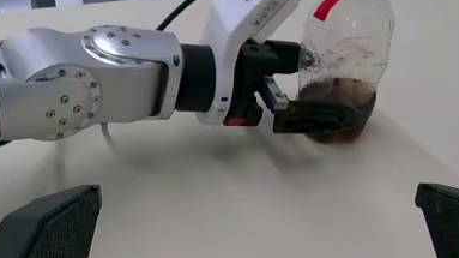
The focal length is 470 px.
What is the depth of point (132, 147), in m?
0.380
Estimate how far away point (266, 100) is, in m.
0.346
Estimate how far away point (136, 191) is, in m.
0.344
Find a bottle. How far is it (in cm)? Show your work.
Location: (350, 25)
Edges: (304, 34), (389, 49)
Size in the image = sqrt((389 - 304)^2 + (49 - 34)^2) = 86 px
True size: about 6.4 cm
Depth = focal length * true size / size in the image = 470 * 6.4 / 86 = 35.0 cm
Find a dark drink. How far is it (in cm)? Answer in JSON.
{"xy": [352, 91], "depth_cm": 35.8}
